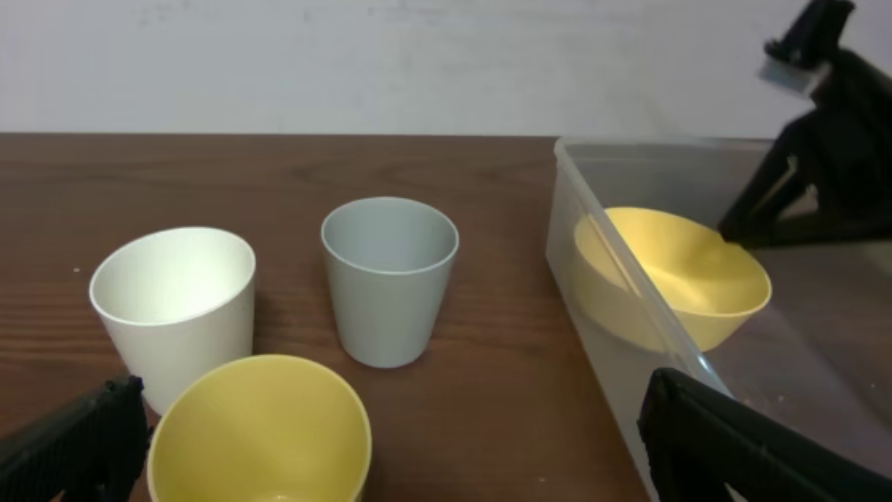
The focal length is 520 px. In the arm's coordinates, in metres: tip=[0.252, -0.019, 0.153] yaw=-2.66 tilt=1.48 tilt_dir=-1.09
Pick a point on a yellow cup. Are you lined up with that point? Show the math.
Yellow cup: at (261, 437)
Spot straight below the gripper: below the picture
Error right in the picture ≈ -0.045 m
Error up in the picture ≈ 0.079 m
Picture right, in the arm's axes = (cos(yaw), sin(yaw)) = (cos(-2.66), sin(-2.66)) = (-0.886, -0.463)
Picture up, in the arm's axes = (-sin(yaw), cos(yaw)) = (0.463, -0.886)
Move = error right × picture right + error up × picture up = -0.045 × (-0.886, -0.463) + 0.079 × (0.463, -0.886) = (0.076, -0.049) m
Target = tip + move = (0.252, -0.019) + (0.076, -0.049) = (0.328, -0.068) m
Distance to move = √(0.076² + (-0.049)²) = 0.090 m
Lined up (within 0.02 m)? 0.090 ≥ 0.02, so no
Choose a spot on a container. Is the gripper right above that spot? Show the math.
Container: at (801, 365)
Spot straight below the gripper: below the picture
Error right in the picture ≈ 0.278 m
Error up in the picture ≈ 0.169 m
Picture right, in the arm's axes = (cos(yaw), sin(yaw)) = (cos(-2.66), sin(-2.66)) = (-0.886, -0.463)
Picture up, in the arm's axes = (-sin(yaw), cos(yaw)) = (0.463, -0.886)
Move = error right × picture right + error up × picture up = 0.278 × (-0.886, -0.463) + 0.169 × (0.463, -0.886) = (-0.168, -0.278) m
Target = tip + move = (0.252, -0.019) + (-0.168, -0.278) = (0.084, -0.297) m
Distance to move = √((-0.168)² + (-0.278)²) = 0.325 m
Lined up (within 0.02 m)? 0.325 ≥ 0.02, so no
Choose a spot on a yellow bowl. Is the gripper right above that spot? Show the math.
Yellow bowl: at (708, 278)
Spot straight below the gripper: below the picture
Error right in the picture ≈ 0.233 m
Error up in the picture ≈ 0.219 m
Picture right, in the arm's axes = (cos(yaw), sin(yaw)) = (cos(-2.66), sin(-2.66)) = (-0.886, -0.463)
Picture up, in the arm's axes = (-sin(yaw), cos(yaw)) = (0.463, -0.886)
Move = error right × picture right + error up × picture up = 0.233 × (-0.886, -0.463) + 0.219 × (0.463, -0.886) = (-0.105, -0.302) m
Target = tip + move = (0.252, -0.019) + (-0.105, -0.302) = (0.147, -0.321) m
Distance to move = √((-0.105)² + (-0.302)²) = 0.320 m
Lined up (within 0.02 m)? 0.320 ≥ 0.02, so no
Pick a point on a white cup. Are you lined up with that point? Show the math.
White cup: at (173, 283)
Spot straight below the gripper: below the picture
Error right in the picture ≈ -0.111 m
Error up in the picture ≈ 0.165 m
Picture right, in the arm's axes = (cos(yaw), sin(yaw)) = (cos(-2.66), sin(-2.66)) = (-0.886, -0.463)
Picture up, in the arm's axes = (-sin(yaw), cos(yaw)) = (0.463, -0.886)
Move = error right × picture right + error up × picture up = -0.111 × (-0.886, -0.463) + 0.165 × (0.463, -0.886) = (0.175, -0.095) m
Target = tip + move = (0.252, -0.019) + (0.175, -0.095) = (0.427, -0.114) m
Distance to move = √(0.175² + (-0.095)²) = 0.199 m
Lined up (within 0.02 m)? 0.199 ≥ 0.02, so no
